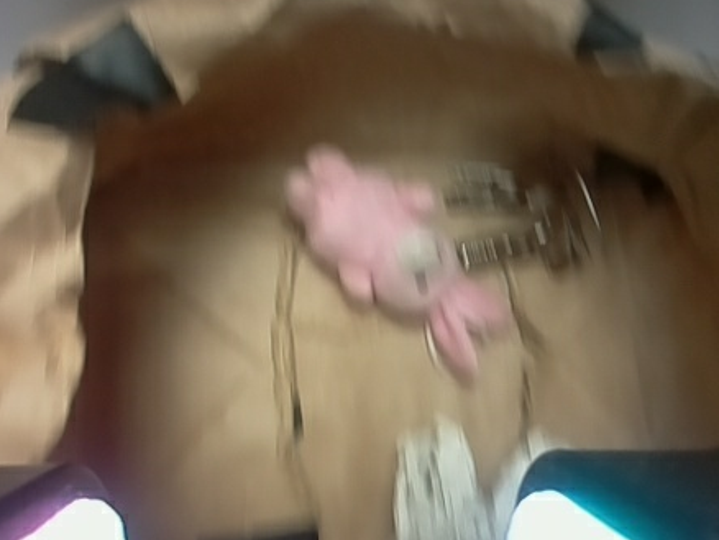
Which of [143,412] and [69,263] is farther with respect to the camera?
[143,412]

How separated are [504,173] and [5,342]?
21.3cm

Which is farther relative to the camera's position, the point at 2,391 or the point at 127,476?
the point at 127,476

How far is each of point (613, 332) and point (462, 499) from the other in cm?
10.8

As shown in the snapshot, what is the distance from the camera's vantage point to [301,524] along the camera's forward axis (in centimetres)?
20.6

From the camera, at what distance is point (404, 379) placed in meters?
0.230

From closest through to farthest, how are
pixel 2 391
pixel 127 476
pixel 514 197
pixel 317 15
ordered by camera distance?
pixel 2 391, pixel 317 15, pixel 127 476, pixel 514 197

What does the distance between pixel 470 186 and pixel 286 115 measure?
0.289ft

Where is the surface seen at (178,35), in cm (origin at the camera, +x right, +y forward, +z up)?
(-4.5, 13.3, 5.9)

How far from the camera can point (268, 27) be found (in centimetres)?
15.1

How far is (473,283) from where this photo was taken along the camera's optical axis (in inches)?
9.63

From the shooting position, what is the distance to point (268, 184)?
0.239 metres

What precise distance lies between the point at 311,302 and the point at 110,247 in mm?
89

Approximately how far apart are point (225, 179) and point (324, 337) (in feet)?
0.266

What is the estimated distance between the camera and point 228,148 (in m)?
0.233

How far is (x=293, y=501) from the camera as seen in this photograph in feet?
0.682

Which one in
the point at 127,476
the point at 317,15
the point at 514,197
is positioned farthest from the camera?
the point at 514,197

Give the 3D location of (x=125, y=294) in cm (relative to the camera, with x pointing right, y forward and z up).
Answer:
(-9.7, 21.8, -1.0)

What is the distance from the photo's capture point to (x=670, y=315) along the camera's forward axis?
0.243 m

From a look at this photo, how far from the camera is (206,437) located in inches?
8.21

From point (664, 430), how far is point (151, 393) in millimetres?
218

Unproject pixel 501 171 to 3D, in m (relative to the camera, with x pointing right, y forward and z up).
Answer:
(0.064, 0.255, 0.045)
